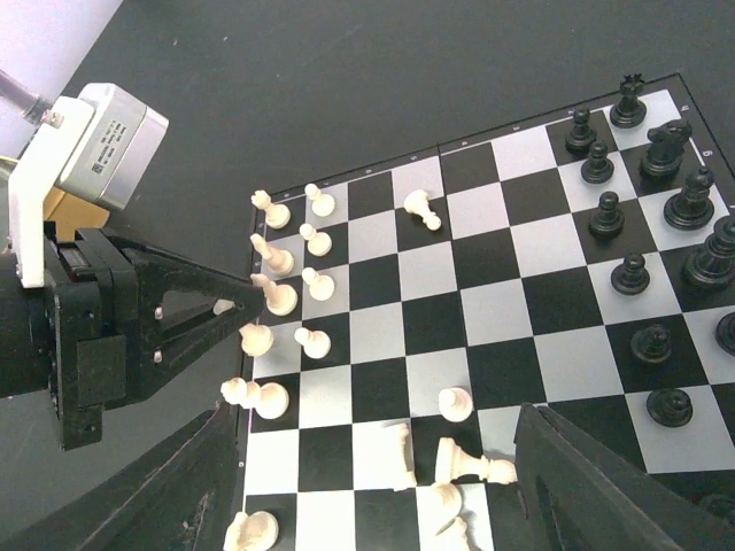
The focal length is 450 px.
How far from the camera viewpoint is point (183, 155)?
42.3cm

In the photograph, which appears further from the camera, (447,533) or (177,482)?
(447,533)

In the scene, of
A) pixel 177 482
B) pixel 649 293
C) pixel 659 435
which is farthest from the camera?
pixel 649 293

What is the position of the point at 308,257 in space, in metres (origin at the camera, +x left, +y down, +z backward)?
(0.035, -0.012, -0.290)

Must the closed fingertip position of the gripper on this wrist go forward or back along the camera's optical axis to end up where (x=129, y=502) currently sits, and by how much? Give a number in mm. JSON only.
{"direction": "back", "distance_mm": 38}

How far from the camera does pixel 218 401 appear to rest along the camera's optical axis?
0.29 meters

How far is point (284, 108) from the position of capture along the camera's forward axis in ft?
1.29

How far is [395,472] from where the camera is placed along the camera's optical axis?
211 mm

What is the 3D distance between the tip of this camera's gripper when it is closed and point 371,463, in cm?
13.7

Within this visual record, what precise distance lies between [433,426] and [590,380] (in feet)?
0.24

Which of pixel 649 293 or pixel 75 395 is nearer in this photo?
pixel 75 395

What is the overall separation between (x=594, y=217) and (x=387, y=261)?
111mm

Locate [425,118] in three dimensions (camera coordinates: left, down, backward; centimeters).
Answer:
(-4.5, -11.4, -32.3)

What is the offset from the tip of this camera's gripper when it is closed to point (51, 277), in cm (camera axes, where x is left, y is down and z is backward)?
(11.1, -3.3, -5.8)

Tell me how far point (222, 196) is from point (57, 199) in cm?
14.7

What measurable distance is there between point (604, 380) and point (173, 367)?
192 mm

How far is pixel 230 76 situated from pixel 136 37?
238mm

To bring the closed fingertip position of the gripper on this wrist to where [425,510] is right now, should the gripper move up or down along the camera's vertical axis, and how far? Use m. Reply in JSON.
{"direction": "down", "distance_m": 0.072}

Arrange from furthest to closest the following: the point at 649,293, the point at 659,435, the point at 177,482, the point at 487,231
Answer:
1. the point at 487,231
2. the point at 649,293
3. the point at 659,435
4. the point at 177,482

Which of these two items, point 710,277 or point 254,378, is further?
point 254,378

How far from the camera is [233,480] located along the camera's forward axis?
9.5cm

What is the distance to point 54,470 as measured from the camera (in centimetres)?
32.0

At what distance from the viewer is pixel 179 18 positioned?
55.6 centimetres

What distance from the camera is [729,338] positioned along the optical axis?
180 mm

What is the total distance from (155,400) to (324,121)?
247 millimetres

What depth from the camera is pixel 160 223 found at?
0.39 meters

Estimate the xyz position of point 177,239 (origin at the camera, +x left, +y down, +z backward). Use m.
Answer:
(0.155, -0.031, -0.375)
